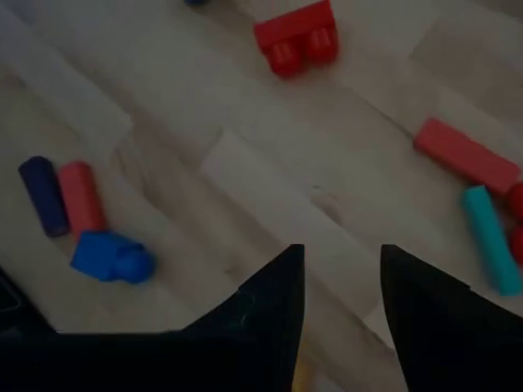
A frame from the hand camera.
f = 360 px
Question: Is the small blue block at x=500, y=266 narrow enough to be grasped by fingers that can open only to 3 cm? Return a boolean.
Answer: True

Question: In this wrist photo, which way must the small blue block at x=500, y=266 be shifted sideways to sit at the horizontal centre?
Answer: Left.

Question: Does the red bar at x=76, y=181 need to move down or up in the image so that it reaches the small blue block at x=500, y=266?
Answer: Down.

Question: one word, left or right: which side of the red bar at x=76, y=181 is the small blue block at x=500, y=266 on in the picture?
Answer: Right.

